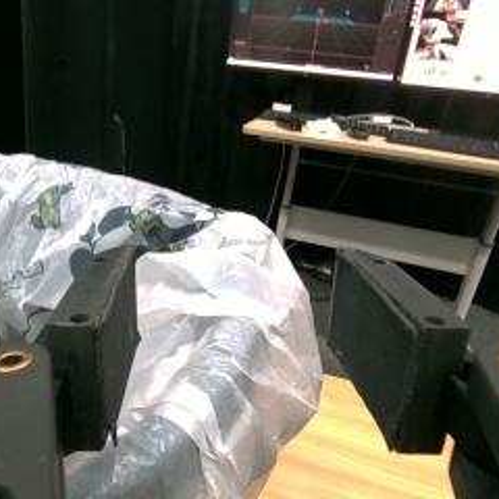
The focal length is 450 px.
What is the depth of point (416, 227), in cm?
174.7
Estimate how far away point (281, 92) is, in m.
1.838
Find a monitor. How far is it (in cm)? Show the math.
Pixel: (306, 36)
Edge pixels: (229, 40), (404, 40)
Apparent size = 404 - 229 = 175 px
Real size: about 58.9 cm
Distance from the camera = focal length * real size / apparent size = 450 * 58.9 / 175 = 151.5 cm
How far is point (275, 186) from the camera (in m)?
1.958
